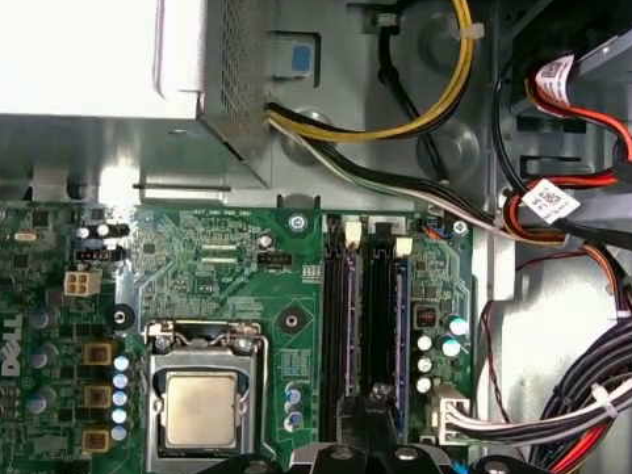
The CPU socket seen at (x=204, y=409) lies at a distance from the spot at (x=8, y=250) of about 11 centimetres.
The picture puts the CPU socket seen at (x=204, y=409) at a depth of 23 centimetres.
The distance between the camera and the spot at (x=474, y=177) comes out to 24 centimetres.
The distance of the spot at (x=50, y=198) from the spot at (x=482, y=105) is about 21 centimetres.
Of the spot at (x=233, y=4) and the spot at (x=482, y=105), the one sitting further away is the spot at (x=482, y=105).
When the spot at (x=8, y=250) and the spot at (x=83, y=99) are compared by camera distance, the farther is the spot at (x=8, y=250).
